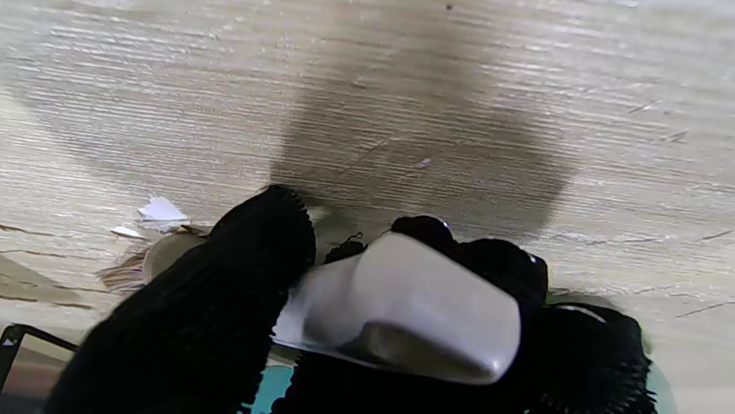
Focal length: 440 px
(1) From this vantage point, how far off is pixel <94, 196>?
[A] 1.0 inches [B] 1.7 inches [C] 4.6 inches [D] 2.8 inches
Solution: [C]
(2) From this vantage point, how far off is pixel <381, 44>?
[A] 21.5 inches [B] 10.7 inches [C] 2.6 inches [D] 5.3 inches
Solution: [C]
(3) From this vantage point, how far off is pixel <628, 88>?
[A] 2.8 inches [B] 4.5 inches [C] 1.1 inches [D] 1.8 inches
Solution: [A]
